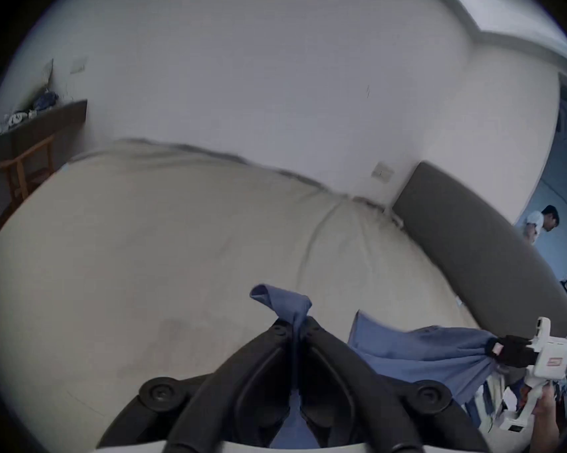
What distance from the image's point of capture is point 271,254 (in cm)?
48.4

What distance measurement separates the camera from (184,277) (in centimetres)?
33.6

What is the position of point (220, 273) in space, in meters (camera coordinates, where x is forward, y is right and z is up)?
(0.379, -0.134, -0.098)

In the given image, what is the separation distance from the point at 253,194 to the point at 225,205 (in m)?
0.16

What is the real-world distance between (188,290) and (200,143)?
0.88m

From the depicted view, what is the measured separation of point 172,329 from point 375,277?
586 millimetres

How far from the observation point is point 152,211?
44.0 centimetres

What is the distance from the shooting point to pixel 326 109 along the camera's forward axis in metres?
0.89

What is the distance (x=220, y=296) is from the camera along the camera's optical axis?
335 millimetres

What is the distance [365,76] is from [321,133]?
1.445 feet

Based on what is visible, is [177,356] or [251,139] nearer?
[177,356]

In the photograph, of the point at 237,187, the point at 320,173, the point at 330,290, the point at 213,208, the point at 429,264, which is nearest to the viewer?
the point at 330,290

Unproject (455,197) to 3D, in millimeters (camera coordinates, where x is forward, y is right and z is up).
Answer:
(809, 1024, 191)

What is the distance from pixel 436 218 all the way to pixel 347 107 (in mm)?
867

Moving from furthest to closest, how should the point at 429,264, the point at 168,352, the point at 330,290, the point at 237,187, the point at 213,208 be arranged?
the point at 429,264 > the point at 237,187 > the point at 213,208 > the point at 330,290 > the point at 168,352

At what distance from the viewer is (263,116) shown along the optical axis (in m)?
0.89

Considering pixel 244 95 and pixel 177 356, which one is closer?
pixel 177 356

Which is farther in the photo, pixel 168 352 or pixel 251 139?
pixel 251 139

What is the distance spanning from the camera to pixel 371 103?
2.864 ft

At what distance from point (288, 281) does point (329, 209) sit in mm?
543

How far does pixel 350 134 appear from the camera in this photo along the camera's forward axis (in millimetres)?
992

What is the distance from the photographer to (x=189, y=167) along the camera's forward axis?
716 millimetres

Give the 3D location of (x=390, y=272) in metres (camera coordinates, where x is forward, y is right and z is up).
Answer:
(0.622, 0.403, -0.173)
